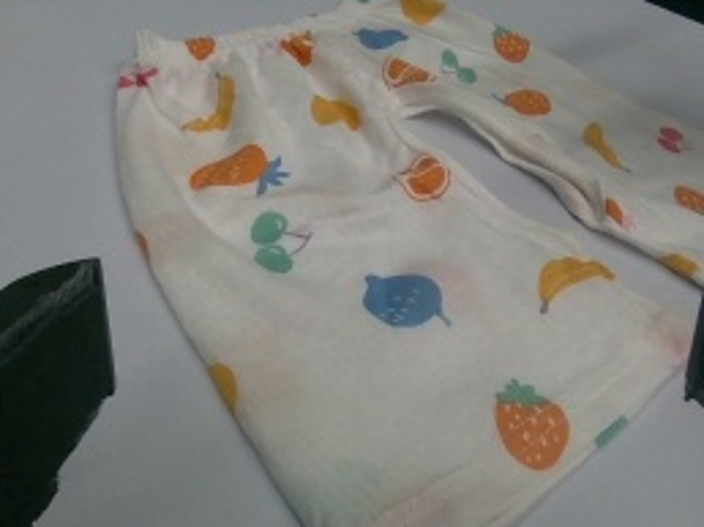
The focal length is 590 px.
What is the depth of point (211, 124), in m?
0.276
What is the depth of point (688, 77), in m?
0.425
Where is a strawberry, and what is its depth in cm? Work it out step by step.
Pixel: (530, 421)
Edge pixels: (495, 403), (564, 451)
Apparent size = sqrt((564 - 495)^2 + (451 - 403)^2) = 84 px
Actual size: about 2.4 cm
Depth = focal length * actual size / apparent size = 590 * 2.4 / 84 = 16.9 cm
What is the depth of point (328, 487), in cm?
15.5
